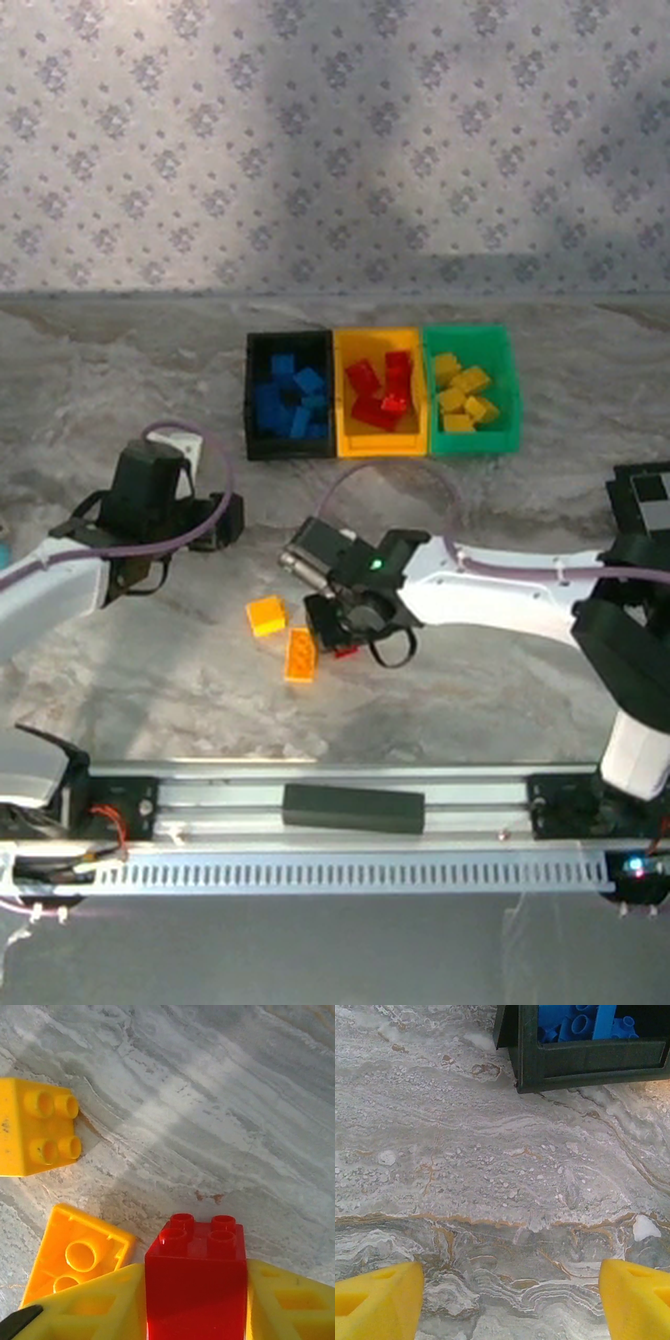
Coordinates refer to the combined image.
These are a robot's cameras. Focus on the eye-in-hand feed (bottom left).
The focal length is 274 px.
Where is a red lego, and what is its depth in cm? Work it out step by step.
Pixel: (196, 1281)
Edges: (145, 1276), (247, 1276)
Span in the image = 247 - 145 = 102 px
Physical span ≈ 3.1 cm
Depth = focal length · physical span / span in the image = 274 · 3.1 / 102 = 8.3 cm
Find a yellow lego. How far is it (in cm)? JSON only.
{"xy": [79, 1260], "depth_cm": 10.7}
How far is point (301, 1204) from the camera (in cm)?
10.9
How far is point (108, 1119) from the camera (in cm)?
11.4
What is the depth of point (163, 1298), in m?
0.085
